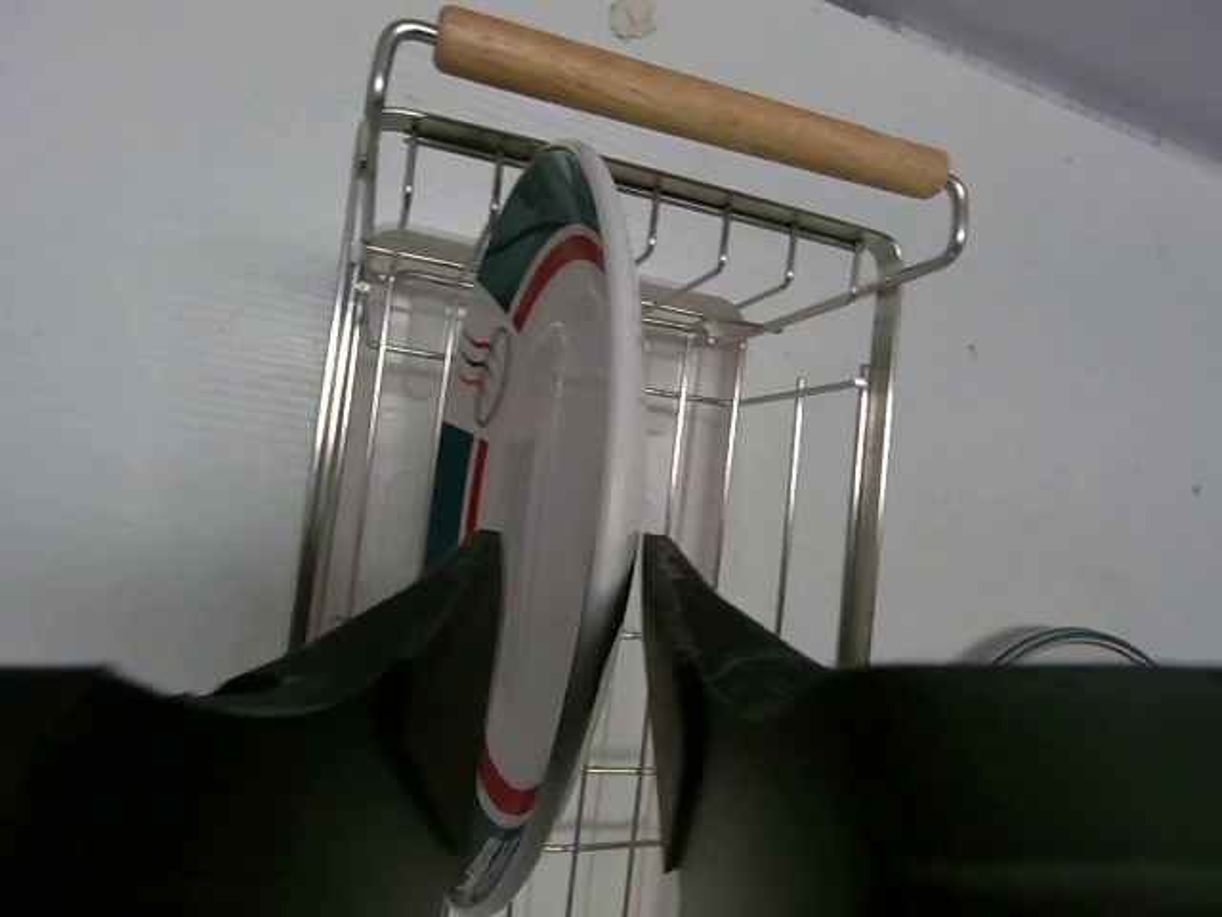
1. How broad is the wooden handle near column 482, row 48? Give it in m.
0.014 m
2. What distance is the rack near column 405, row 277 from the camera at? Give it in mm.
328 mm
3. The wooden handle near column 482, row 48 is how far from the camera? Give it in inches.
6.7 in
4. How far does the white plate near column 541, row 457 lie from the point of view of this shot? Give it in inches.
7.4 in
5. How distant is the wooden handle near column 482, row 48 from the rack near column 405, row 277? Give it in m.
0.168 m
